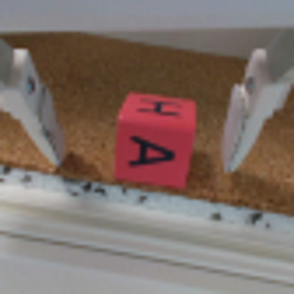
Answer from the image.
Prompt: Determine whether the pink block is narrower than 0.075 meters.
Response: yes

